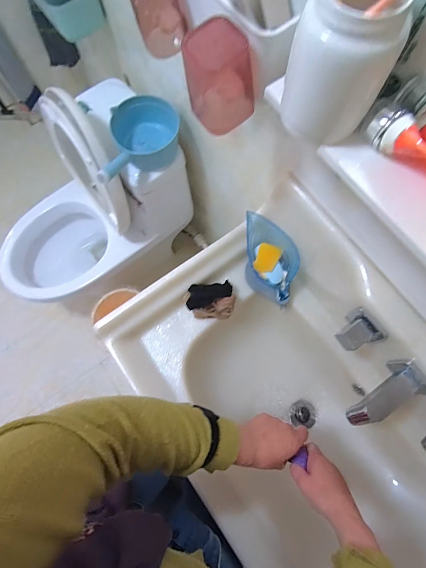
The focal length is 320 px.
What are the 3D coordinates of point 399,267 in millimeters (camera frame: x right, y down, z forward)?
(292, -27, 495)

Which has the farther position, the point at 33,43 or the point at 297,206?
the point at 33,43

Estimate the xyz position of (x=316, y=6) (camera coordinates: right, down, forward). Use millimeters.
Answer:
(79, -211, 240)

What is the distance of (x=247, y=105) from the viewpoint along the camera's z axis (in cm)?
39.6

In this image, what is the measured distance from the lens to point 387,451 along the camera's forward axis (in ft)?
2.139

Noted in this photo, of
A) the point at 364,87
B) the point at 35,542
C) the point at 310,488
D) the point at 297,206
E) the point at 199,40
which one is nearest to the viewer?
the point at 35,542

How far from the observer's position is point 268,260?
59.3 centimetres

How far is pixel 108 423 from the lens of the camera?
294 mm

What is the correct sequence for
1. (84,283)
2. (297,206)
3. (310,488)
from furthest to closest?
(84,283) > (297,206) > (310,488)

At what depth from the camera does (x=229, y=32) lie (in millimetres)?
330

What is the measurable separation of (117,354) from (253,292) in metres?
0.293

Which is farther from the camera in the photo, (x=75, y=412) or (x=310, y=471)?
(x=310, y=471)

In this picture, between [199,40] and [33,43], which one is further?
[33,43]

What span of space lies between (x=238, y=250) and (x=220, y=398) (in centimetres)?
32.2

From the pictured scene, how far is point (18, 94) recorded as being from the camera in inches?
62.98

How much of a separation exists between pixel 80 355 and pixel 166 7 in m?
1.329

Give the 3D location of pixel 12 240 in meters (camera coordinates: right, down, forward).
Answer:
(-0.746, -0.160, 1.180)

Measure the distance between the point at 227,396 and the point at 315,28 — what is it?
24.77 inches

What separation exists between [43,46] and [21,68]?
0.170 m

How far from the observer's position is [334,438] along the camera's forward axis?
71.3 centimetres

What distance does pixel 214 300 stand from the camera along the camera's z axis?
62.4 cm

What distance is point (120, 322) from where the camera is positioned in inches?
23.53

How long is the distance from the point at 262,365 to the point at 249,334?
7.3cm
